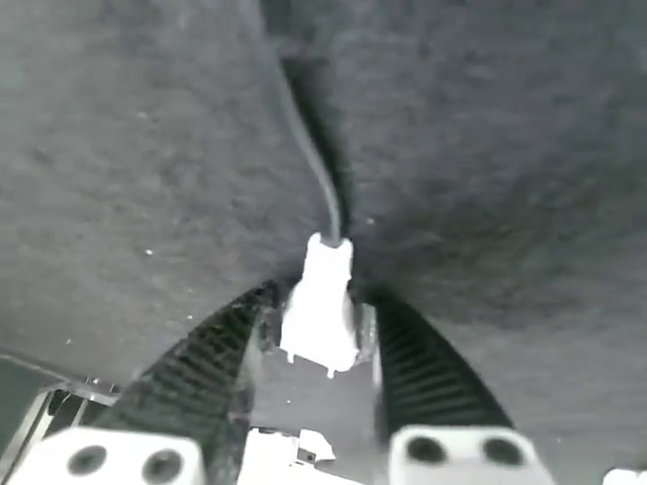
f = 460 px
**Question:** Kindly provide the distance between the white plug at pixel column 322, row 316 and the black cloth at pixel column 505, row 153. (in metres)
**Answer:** 0.061 metres or so.

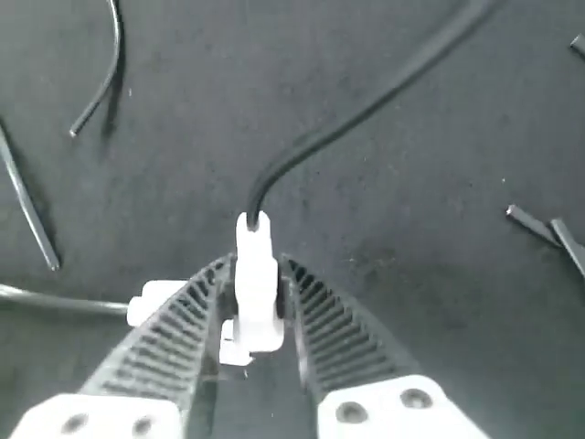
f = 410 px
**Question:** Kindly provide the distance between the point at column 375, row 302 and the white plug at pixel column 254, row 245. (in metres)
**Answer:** 0.078 metres or so.

